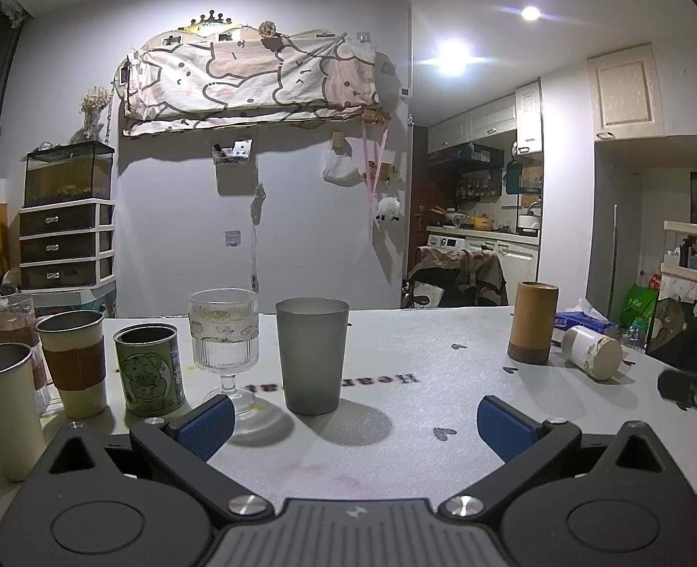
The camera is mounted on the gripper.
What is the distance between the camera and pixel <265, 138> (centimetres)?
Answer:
Maybe 123.2 cm.
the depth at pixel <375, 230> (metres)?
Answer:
Its depth is about 1.388 m.
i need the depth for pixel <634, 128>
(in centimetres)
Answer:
Maybe 122.1 cm.
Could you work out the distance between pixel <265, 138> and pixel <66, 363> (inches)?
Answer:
44.3 in
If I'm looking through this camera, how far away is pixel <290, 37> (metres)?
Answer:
Pixel <290, 37> sits about 1.163 m away.
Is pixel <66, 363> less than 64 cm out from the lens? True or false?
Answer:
true
